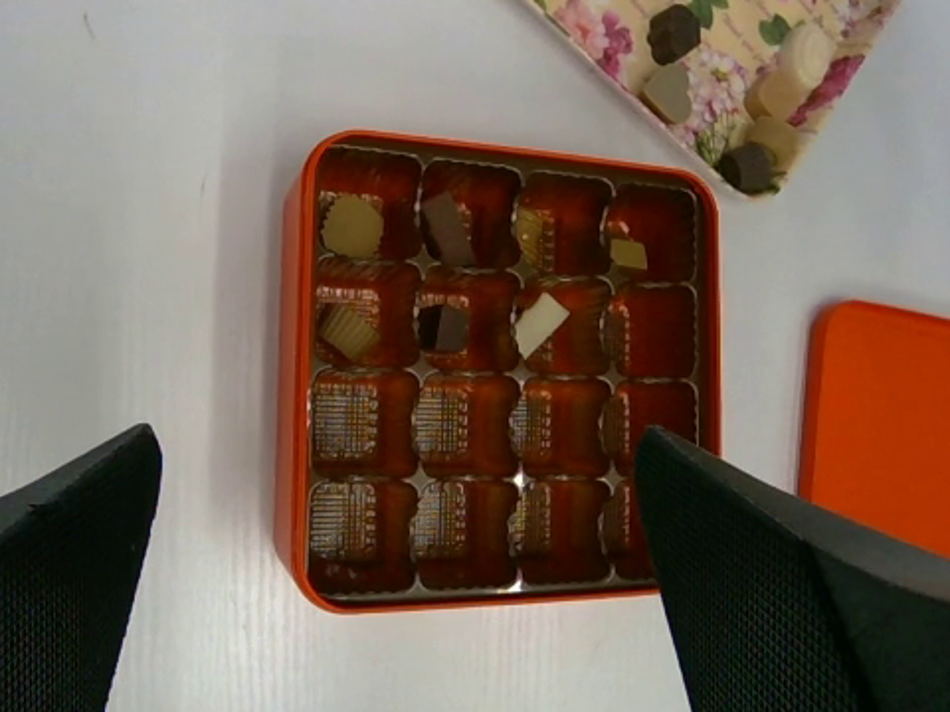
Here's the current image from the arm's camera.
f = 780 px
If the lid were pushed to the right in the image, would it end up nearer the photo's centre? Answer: no
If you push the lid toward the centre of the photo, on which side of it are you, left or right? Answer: right
